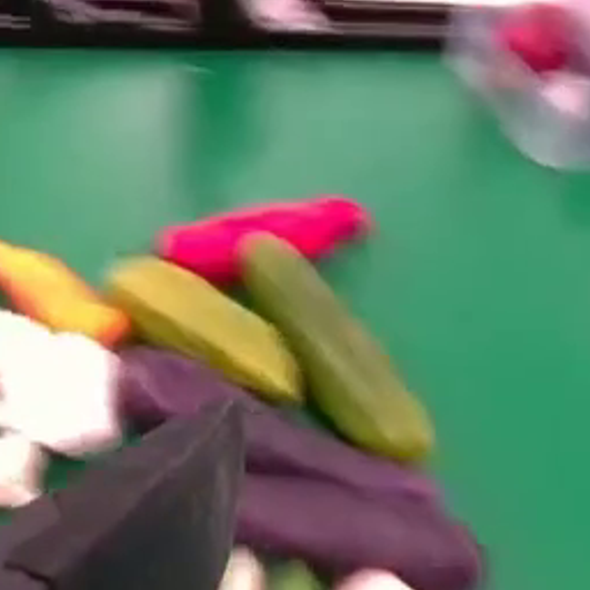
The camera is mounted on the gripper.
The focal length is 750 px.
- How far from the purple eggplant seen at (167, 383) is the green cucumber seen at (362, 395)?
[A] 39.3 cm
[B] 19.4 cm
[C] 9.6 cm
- [C] 9.6 cm
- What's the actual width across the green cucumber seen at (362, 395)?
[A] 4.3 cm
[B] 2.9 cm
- [A] 4.3 cm
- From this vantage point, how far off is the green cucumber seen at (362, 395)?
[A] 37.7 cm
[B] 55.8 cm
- [A] 37.7 cm
